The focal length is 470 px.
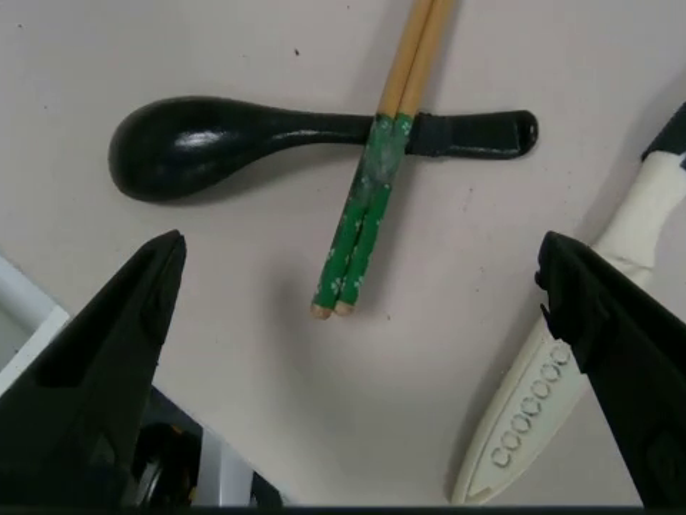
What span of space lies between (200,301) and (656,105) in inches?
7.81

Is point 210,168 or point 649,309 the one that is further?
point 210,168

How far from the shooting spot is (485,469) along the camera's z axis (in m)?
0.17

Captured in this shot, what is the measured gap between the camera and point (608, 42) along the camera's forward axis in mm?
191

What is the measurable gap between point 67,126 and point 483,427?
0.20 metres

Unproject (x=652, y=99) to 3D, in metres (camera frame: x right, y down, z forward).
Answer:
(0.124, -0.064, 0.188)

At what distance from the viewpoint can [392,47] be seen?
19.2 centimetres

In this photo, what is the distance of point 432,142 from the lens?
17.9cm

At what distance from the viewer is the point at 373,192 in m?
0.16

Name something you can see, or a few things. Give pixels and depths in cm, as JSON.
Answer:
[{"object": "black spoon", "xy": [236, 145], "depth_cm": 16.7}, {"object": "counter", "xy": [50, 57], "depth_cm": 19.3}, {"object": "white knife", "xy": [539, 406], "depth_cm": 16.8}]

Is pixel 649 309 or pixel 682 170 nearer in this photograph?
pixel 649 309

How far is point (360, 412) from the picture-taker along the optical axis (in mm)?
177

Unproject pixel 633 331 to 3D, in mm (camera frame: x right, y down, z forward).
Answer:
(52, 13, 85)

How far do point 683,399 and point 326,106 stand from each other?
156 mm

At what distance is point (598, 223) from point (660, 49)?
78mm

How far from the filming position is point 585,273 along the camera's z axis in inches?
3.95

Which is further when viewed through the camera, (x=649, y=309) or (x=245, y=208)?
(x=245, y=208)

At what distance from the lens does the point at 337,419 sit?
177 mm
